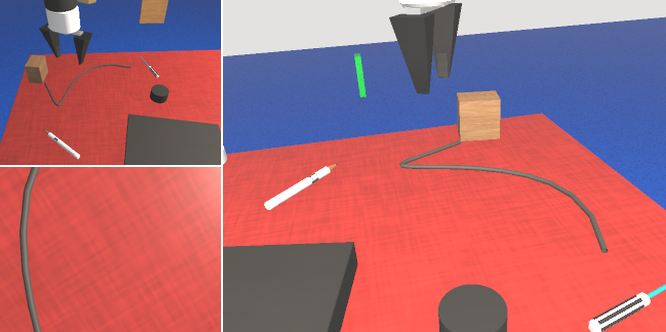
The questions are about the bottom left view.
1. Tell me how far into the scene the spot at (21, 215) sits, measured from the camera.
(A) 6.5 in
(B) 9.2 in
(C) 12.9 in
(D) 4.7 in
B
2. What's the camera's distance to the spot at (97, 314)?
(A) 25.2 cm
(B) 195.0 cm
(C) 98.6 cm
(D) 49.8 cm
A
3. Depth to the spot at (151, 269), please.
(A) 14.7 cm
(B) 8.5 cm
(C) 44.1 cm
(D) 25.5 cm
D
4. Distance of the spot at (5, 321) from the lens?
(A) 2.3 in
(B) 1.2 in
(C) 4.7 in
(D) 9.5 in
D
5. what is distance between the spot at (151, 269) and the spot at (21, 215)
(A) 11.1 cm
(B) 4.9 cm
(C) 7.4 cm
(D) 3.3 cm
A
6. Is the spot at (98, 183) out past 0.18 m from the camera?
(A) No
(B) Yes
B
